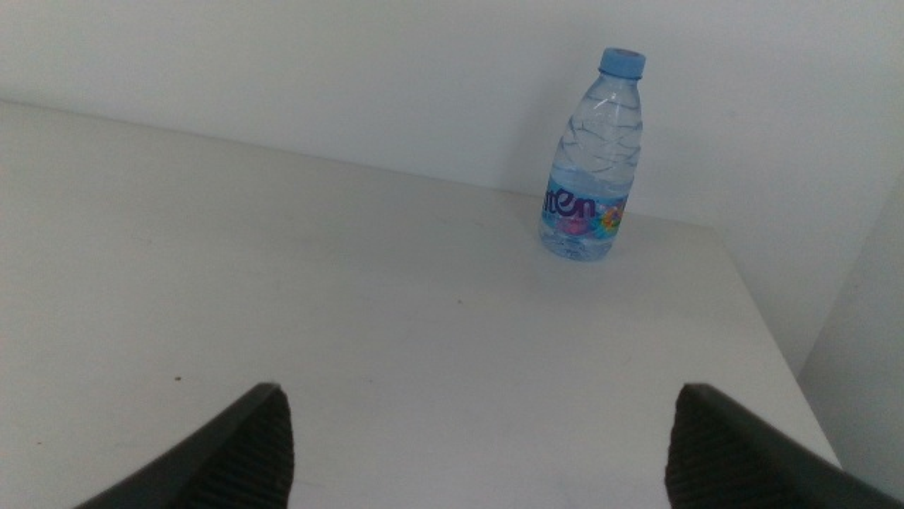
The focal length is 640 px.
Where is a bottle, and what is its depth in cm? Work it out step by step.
Pixel: (595, 161)
Edges: (569, 258), (625, 50)
Size in the image = √((625 - 569)² + (258 - 50)²) = 215 px
True size ≈ 16.9 cm
Depth = focal length × true size / size in the image = 640 × 16.9 / 215 = 50.3 cm
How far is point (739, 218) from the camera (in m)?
0.634
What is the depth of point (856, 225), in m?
0.621
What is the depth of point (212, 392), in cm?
34.8
